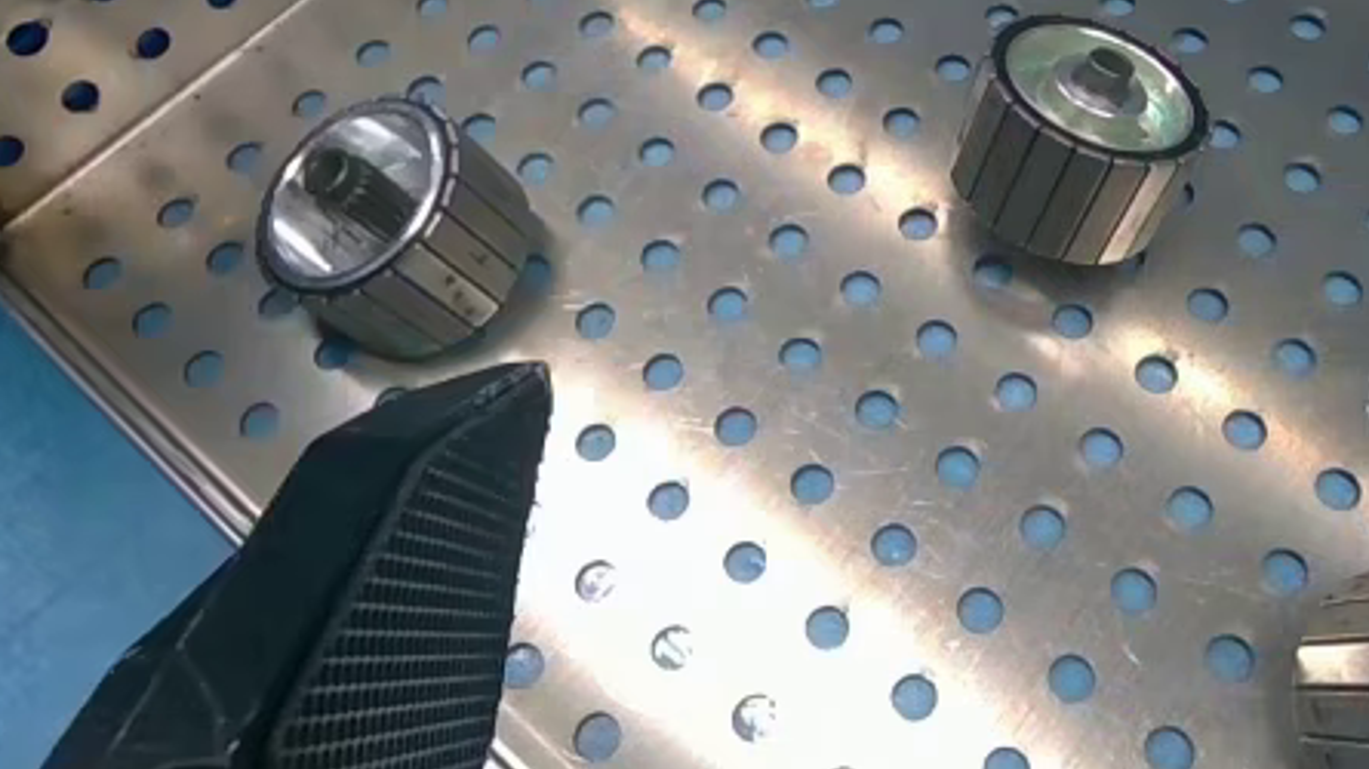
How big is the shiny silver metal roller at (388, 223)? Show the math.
Physical size: about 4.3 cm
Endpoints: (296, 148), (496, 312)
Apparent size = sqrt((496 - 296)^2 + (312 - 148)^2) = 259 px
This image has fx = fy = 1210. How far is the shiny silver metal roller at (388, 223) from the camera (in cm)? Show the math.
Depth = focal length * physical size / apparent size = 1210 * 4.3 / 259 = 20.1 cm
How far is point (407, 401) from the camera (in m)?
0.09
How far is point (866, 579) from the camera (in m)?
0.19
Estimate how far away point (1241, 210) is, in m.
0.22
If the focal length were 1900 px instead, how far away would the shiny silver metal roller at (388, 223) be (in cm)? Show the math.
Depth = focal length * physical size / apparent size = 1900 * 4.3 / 259 = 31.5 cm
